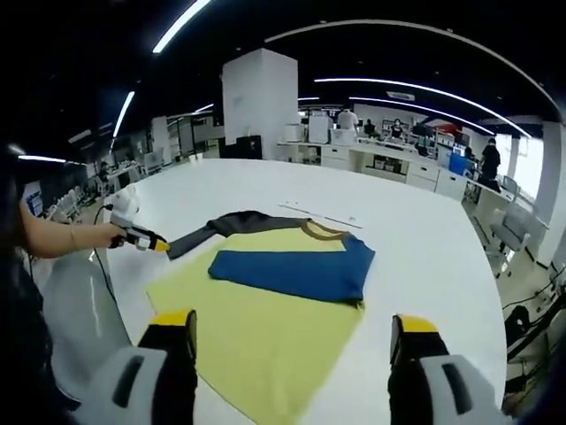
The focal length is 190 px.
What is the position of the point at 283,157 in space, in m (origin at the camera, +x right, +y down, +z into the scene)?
(-0.132, -1.197, 2.987)

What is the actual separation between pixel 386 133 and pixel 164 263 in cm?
615.5

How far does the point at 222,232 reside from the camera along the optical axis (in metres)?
0.485

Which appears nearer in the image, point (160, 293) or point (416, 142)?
point (160, 293)

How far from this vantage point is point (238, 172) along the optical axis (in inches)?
42.06

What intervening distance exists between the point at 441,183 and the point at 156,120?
7.257 metres

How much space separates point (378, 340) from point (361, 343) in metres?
0.028

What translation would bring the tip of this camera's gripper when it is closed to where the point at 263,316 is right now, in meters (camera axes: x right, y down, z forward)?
(-0.055, 0.086, 0.144)

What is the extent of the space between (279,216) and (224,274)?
269mm

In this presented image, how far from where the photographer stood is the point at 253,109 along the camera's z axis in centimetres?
248.7

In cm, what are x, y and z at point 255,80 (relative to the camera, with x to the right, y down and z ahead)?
(-57.1, -233.5, 221.6)

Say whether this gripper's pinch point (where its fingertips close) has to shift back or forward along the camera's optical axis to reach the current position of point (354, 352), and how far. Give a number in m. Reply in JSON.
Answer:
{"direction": "forward", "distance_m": 0.084}

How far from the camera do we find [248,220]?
531 millimetres

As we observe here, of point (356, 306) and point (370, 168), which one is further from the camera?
point (370, 168)

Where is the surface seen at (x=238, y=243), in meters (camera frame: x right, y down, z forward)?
(-0.128, 0.039, 0.438)

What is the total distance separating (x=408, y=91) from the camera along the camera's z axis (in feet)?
11.924

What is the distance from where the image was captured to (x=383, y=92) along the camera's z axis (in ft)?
14.179

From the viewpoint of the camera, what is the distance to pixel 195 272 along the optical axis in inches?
13.95

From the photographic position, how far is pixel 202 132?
5.298 metres

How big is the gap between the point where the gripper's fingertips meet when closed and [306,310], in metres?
0.174

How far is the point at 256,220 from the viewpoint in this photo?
53.2 cm

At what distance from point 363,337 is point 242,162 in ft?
4.506

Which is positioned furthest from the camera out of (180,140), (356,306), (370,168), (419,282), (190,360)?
(180,140)

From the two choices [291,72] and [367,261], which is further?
[291,72]

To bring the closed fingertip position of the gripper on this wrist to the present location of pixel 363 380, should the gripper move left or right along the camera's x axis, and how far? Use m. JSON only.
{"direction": "right", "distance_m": 0.084}

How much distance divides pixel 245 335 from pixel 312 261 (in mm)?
200

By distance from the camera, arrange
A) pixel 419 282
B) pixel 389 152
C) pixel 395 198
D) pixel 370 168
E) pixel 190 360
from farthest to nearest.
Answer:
pixel 370 168
pixel 389 152
pixel 395 198
pixel 419 282
pixel 190 360
